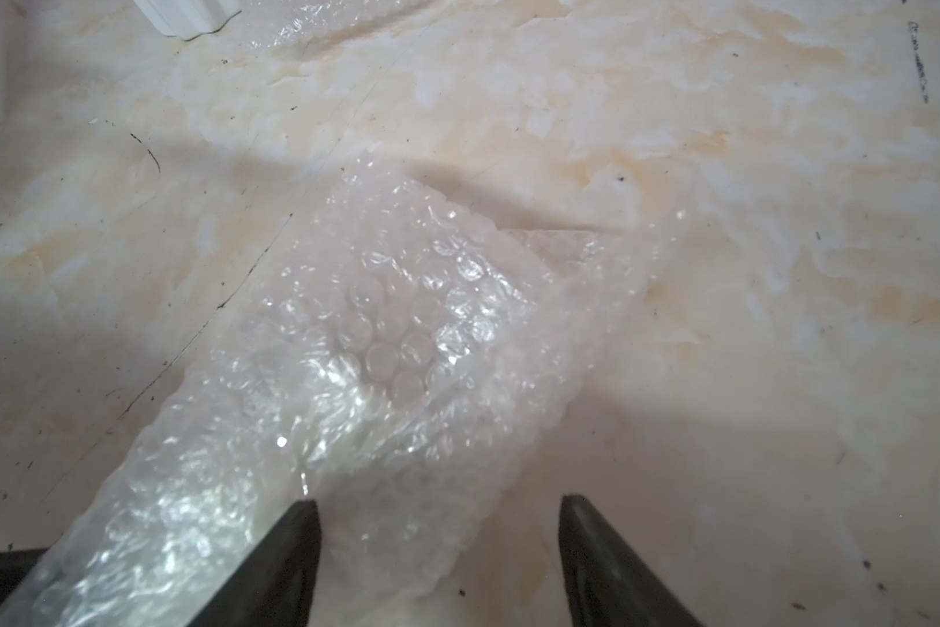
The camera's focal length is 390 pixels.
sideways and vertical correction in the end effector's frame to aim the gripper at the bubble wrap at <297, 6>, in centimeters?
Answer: Left by 8.6 centimeters; up by 13.8 centimeters.
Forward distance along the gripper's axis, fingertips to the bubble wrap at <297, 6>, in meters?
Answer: 0.225 meters.
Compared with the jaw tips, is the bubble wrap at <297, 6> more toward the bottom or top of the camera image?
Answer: Top.
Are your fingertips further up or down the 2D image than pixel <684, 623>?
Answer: Up.
